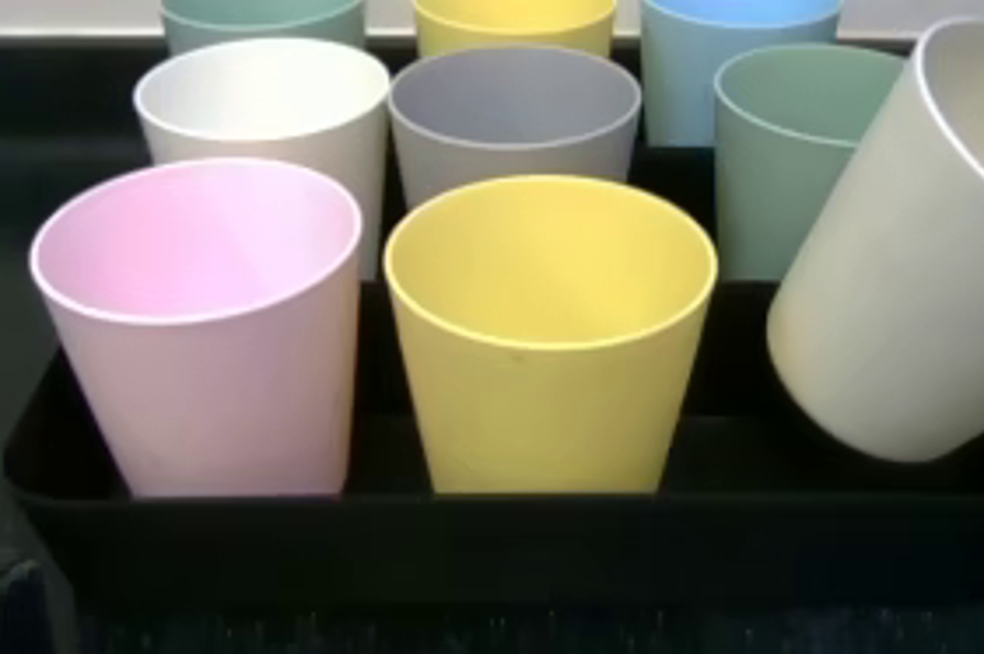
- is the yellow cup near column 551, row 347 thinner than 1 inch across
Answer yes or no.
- No.
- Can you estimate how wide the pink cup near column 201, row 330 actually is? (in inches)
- About 2.6 inches.
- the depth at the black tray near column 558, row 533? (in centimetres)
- About 26.7 centimetres.
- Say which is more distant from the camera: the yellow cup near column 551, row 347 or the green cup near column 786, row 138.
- The green cup.
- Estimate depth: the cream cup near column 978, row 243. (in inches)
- About 8.5 inches.
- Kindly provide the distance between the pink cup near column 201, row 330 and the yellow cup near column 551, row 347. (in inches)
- About 2.9 inches.
